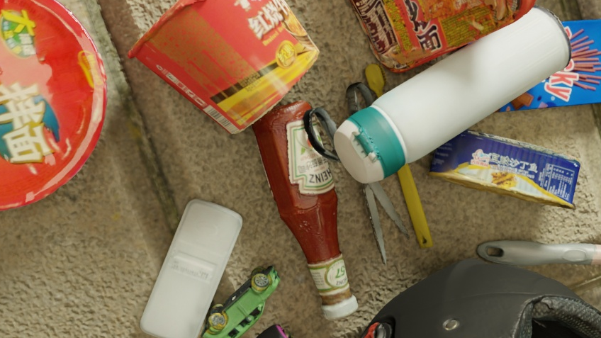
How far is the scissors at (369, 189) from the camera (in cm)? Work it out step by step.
Opposite edges: (303, 122), (387, 260)
Actual size across the line of sight ≈ 15.2 cm
Size in the image = √((387 − 303)² + (260 − 122)²) = 162 px
Focal length ≈ 650 px
Depth = focal length × actual size ÷ size in the image = 650 × 15.2 ÷ 162 = 61.0 cm
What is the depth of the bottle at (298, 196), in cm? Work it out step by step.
Opposite edges: (276, 107), (345, 317)
Actual size across the line of sight ≈ 20.6 cm
Size in the image = √((345 − 276)² + (317 − 107)²) = 221 px
Depth = focal length × actual size ÷ size in the image = 650 × 20.6 ÷ 221 = 60.6 cm
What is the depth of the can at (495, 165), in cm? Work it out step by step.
Opposite edges: (434, 151), (576, 182)
Actual size across the line of sight ≈ 14.1 cm
Size in the image = √((576 − 434)² + (182 − 151)²) = 145 px
Depth = focal length × actual size ÷ size in the image = 650 × 14.1 ÷ 145 = 63.2 cm
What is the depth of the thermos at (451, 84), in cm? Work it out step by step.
Opposite edges: (341, 163), (562, 27)
Actual size across the line of sight ≈ 23.2 cm
Size in the image = √((562 − 341)² + (163 − 27)²) = 259 px
Depth = focal length × actual size ÷ size in the image = 650 × 23.2 ÷ 259 = 58.2 cm
